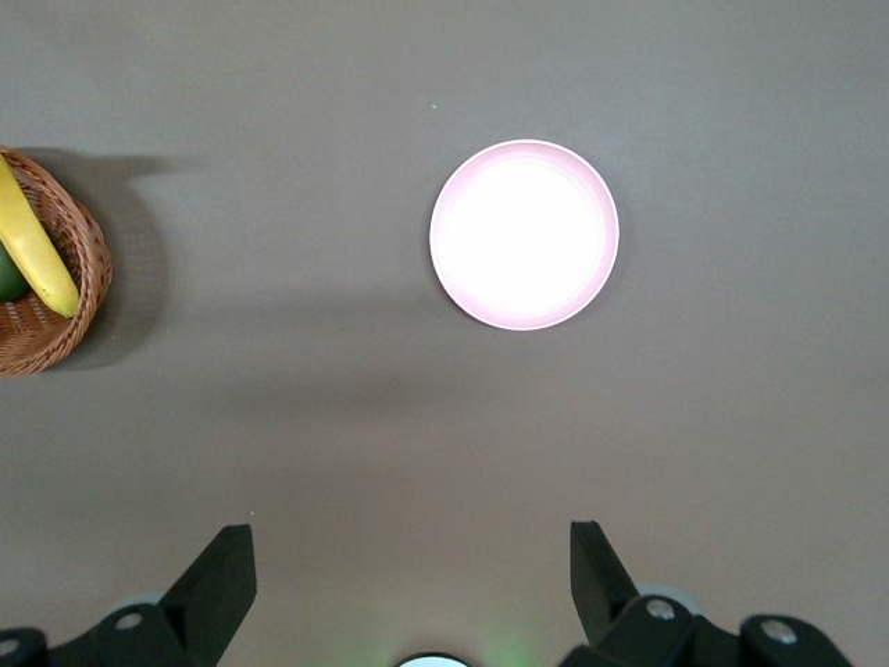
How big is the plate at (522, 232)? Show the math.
Real span ≈ 19.7 cm
Opposite edges: (524, 141), (524, 330)
Span in the image = 330 - 141 = 189 px
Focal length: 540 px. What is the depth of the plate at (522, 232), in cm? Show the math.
Distance = focal length × real span / span in the image = 540 × 19.7 / 189 = 56.3 cm
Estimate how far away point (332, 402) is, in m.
0.64
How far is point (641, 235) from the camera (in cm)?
57.7
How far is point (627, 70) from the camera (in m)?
0.54
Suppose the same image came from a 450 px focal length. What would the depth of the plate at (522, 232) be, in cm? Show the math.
Distance = focal length × real span / span in the image = 450 × 19.7 / 189 = 46.9 cm
